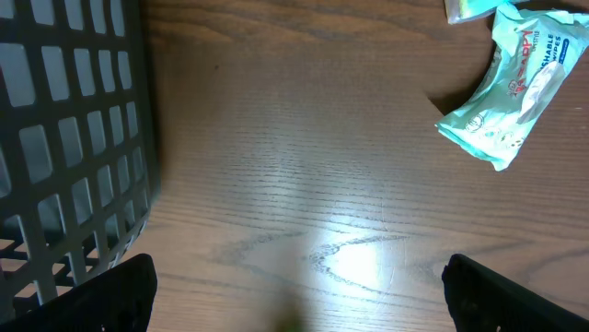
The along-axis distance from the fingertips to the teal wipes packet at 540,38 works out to 14 centimetres.
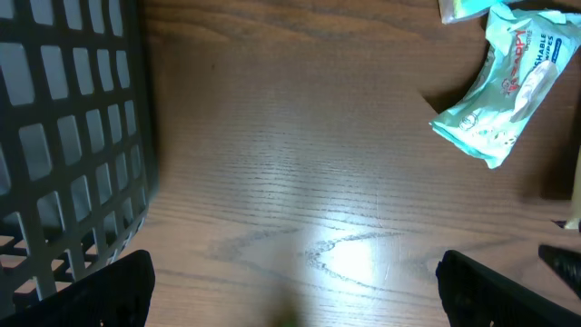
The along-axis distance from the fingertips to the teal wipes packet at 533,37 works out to 14 centimetres.
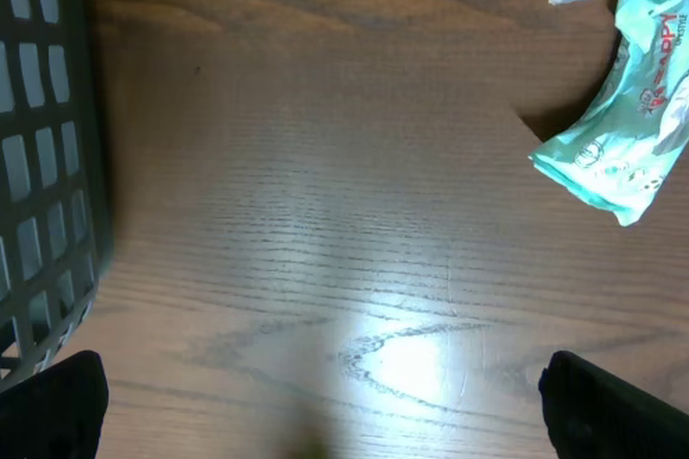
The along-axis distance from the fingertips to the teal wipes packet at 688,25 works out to 14 centimetres.
